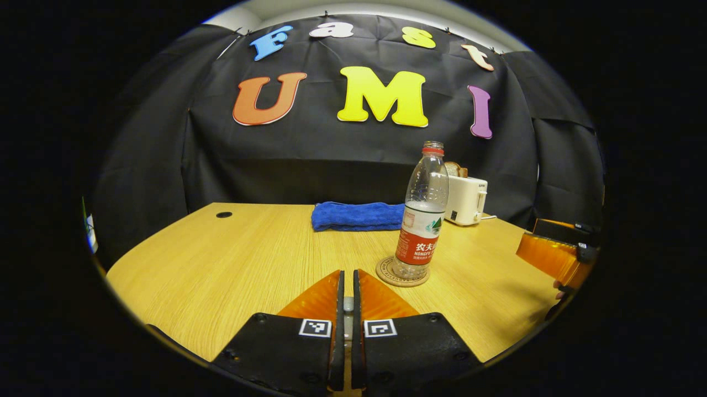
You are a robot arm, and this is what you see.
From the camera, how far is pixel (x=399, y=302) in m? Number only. 0.092
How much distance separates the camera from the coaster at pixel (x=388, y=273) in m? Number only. 0.243
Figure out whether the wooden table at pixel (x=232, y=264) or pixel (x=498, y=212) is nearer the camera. wooden table at pixel (x=232, y=264)
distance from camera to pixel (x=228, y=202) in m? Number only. 0.573
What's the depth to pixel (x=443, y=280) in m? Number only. 0.219
